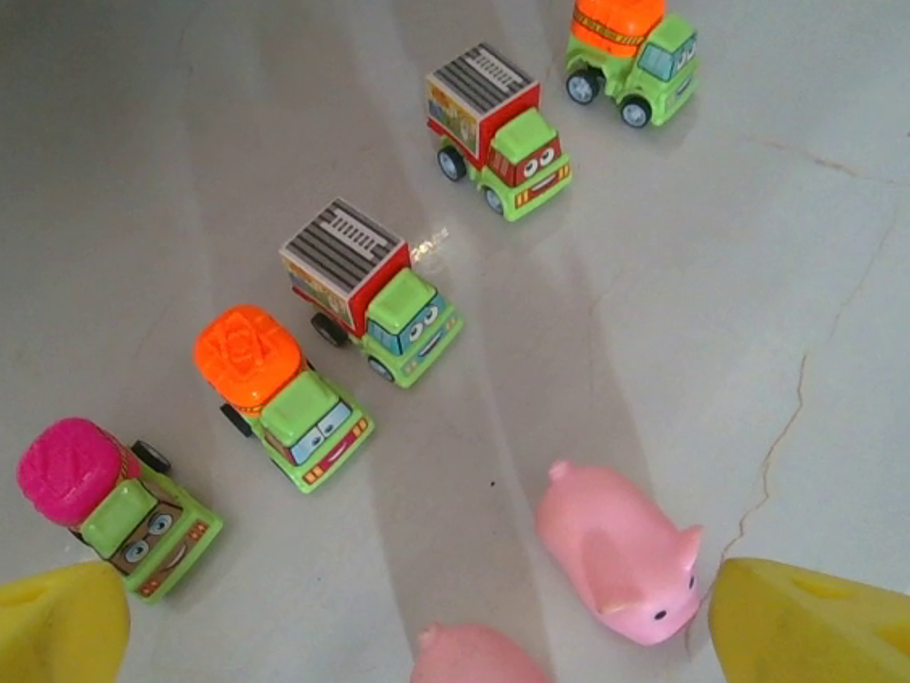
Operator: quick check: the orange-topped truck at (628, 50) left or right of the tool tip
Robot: right
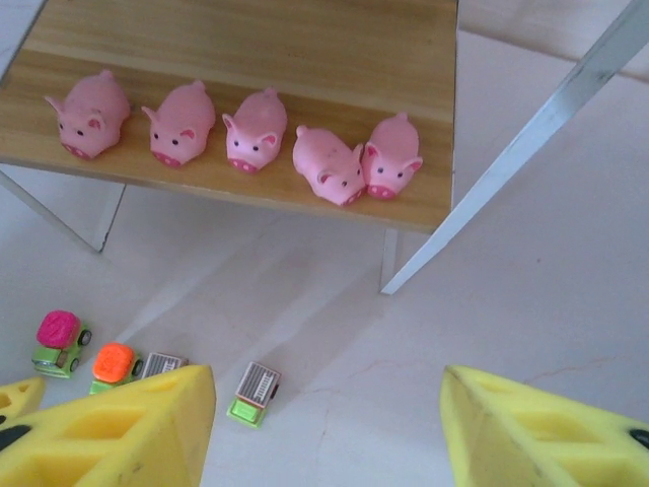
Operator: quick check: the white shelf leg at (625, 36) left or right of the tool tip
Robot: right
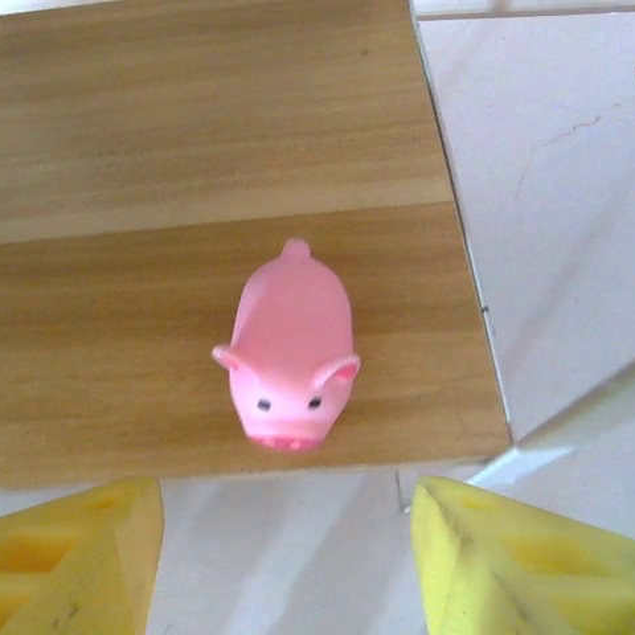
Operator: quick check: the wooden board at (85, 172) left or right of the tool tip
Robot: left
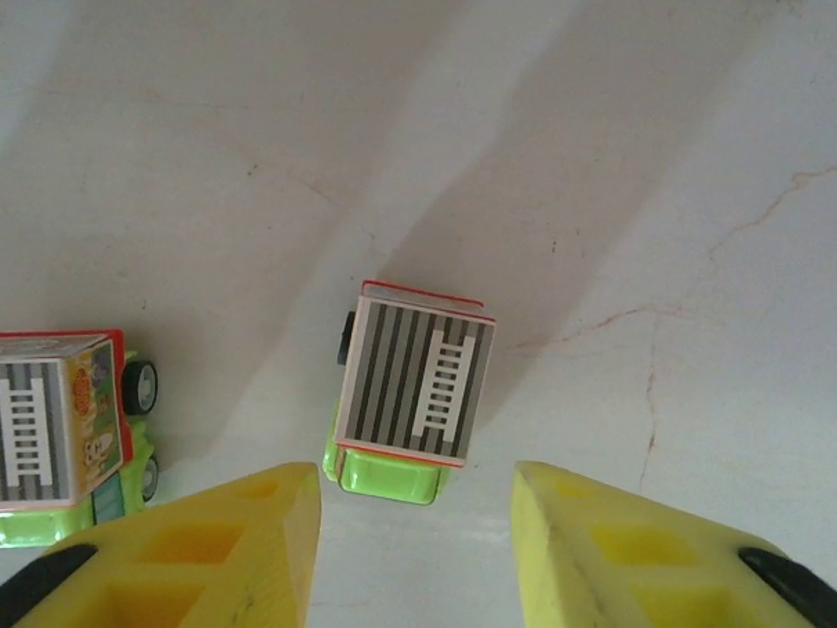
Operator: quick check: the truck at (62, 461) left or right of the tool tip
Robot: left
